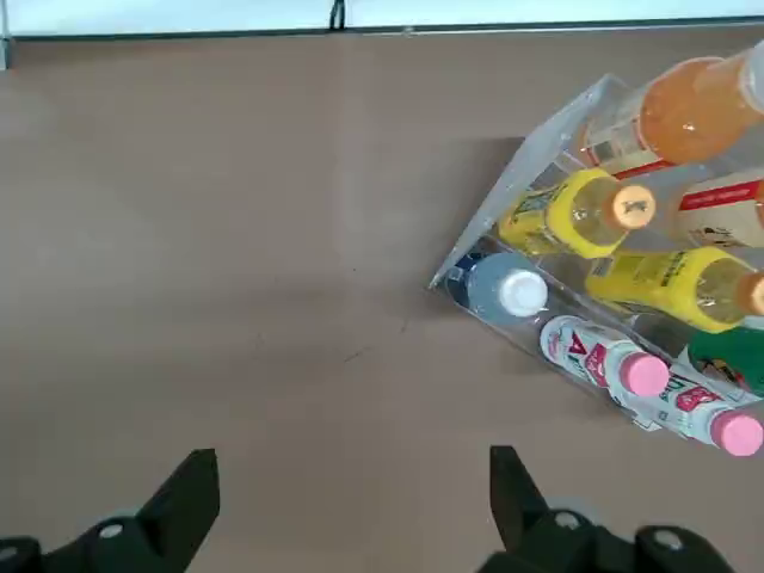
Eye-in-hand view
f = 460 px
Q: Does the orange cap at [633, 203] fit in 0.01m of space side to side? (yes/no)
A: No
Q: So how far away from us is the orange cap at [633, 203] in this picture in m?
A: 0.299m
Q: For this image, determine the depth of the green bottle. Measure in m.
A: 0.465m
